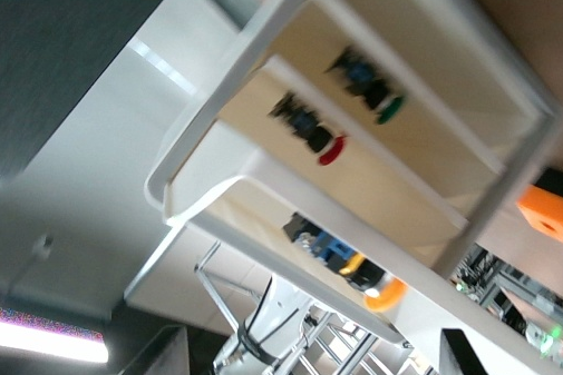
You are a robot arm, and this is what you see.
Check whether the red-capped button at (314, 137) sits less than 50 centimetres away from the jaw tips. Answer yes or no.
yes

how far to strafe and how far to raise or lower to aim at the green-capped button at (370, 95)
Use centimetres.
3.9 centimetres to the right; 13.0 centimetres up

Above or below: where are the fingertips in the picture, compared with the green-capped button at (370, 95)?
below

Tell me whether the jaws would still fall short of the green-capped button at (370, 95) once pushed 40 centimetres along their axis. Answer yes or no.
no

